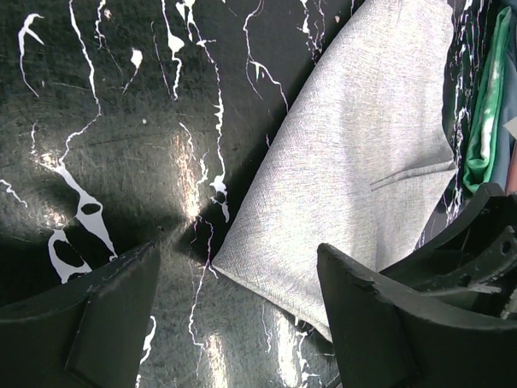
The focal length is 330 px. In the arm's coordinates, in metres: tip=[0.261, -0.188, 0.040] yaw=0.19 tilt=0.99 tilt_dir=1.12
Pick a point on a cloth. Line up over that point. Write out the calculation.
Cloth: pixel (356, 171)
Where the gripper would land: (198, 239)
Error right in the picture: about 0.132 m
Error up in the picture: about 0.035 m
Picture right, in the arm's axes = (cos(yaw), sin(yaw)) = (cos(0.19), sin(0.19)) = (0.982, 0.189)
Picture up, in the arm's axes = (-sin(yaw), cos(yaw)) = (-0.189, 0.982)
Move = error right * picture right + error up * picture up = 0.132 * (0.982, 0.189) + 0.035 * (-0.189, 0.982) = (0.123, 0.059) m
Target = tip + move = (0.261, -0.188) + (0.123, 0.059) = (0.384, -0.129) m
Distance to move = sqrt(0.123^2 + 0.059^2) = 0.136 m
Lined up before moving (within 0.02 m)? 0.136 >= 0.02, so no
